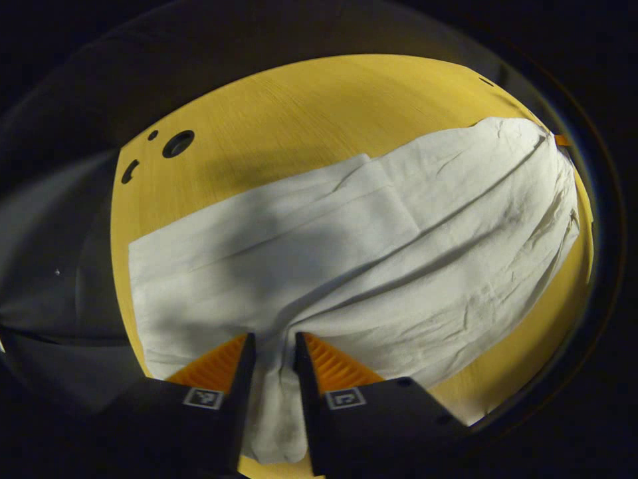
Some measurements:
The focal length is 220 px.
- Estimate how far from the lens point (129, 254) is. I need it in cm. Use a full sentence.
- The distance from the camera to point (129, 254) is 16.7 centimetres.
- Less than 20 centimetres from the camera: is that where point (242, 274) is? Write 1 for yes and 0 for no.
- 1
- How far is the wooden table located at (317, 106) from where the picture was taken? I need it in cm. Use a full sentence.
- The wooden table located at (317, 106) lies at roughly 20.9 centimetres from the camera.
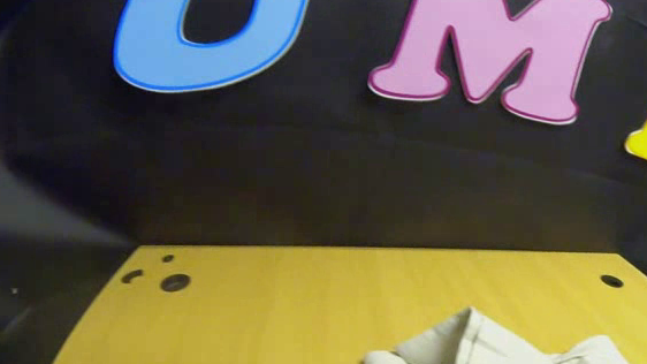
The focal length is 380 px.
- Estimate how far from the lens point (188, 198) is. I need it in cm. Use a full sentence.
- The distance from the camera to point (188, 198) is 61.3 centimetres.
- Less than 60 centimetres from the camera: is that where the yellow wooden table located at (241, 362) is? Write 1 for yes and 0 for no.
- 1
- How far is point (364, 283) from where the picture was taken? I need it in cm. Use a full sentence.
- Point (364, 283) lies at roughly 57.5 centimetres from the camera.
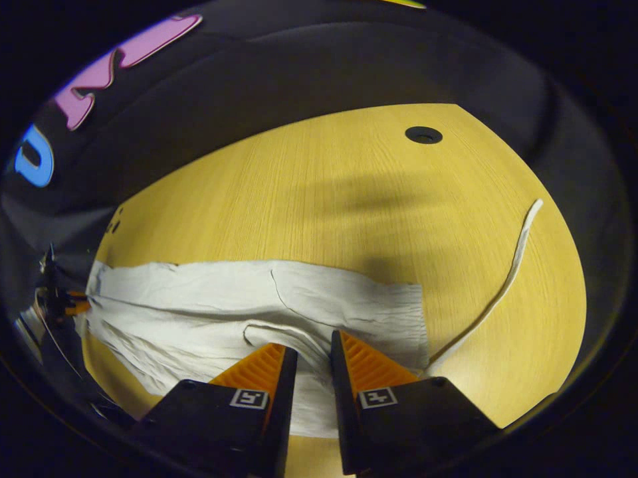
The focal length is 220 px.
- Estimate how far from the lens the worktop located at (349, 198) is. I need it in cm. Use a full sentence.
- The distance from the camera to the worktop located at (349, 198) is 21.6 centimetres.
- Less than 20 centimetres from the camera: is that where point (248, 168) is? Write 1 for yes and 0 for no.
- 0
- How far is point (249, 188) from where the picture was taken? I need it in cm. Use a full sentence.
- Point (249, 188) lies at roughly 28.4 centimetres from the camera.
